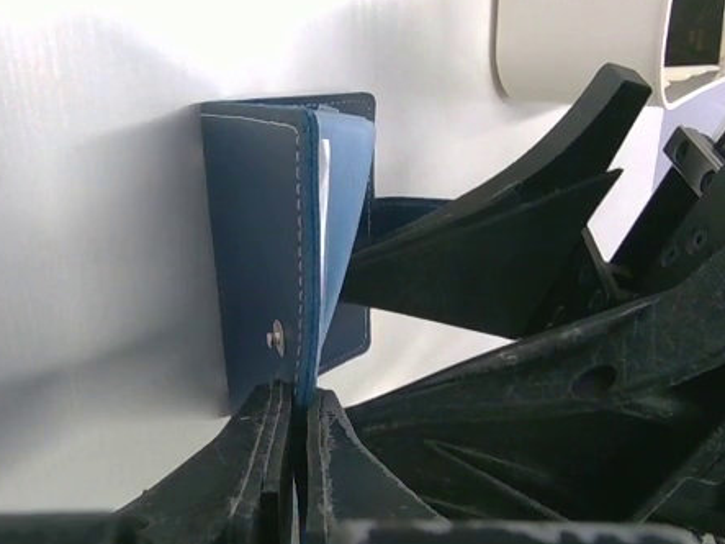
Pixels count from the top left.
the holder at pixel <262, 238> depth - 171 millimeters
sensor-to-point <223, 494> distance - 81 millimeters
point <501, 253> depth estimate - 228 millimeters
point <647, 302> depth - 145 millimeters
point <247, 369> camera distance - 198 millimeters
